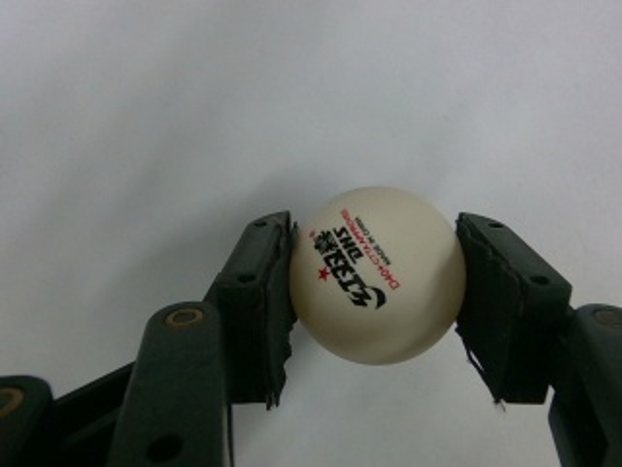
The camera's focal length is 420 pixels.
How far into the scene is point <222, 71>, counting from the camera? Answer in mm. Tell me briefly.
Looks like 132mm.
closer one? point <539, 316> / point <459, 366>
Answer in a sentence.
The closer one is point <539, 316>.
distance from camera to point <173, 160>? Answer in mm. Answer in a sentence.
Point <173, 160> sits about 133mm away.
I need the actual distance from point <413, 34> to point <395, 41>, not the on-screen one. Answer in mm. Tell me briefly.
Around 6mm.
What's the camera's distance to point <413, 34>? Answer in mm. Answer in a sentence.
I'd say 133mm.
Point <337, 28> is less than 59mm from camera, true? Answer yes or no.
no
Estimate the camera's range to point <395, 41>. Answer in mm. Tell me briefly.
133mm or so.
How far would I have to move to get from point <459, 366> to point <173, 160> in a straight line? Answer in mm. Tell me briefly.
Around 115mm.
